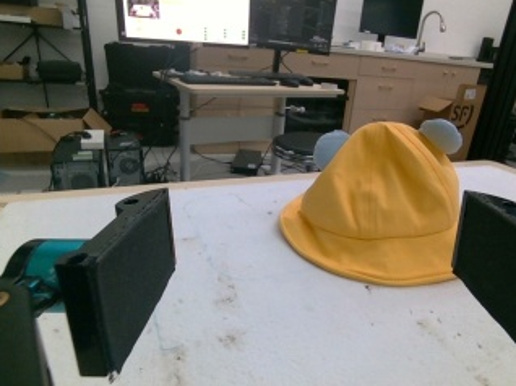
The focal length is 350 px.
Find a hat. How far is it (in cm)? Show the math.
Position in the image: (382, 208)
Endpoints: (369, 124), (373, 283)
Apparent span = √((373 − 369)² + (283 − 124)²) = 159 px
Physical span ≈ 15.2 cm
Distance from the camera = focal length × physical span / apparent span = 350 × 15.2 / 159 = 33.5 cm
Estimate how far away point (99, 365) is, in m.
0.066
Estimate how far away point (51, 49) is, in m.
2.629
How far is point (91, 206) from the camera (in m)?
0.390
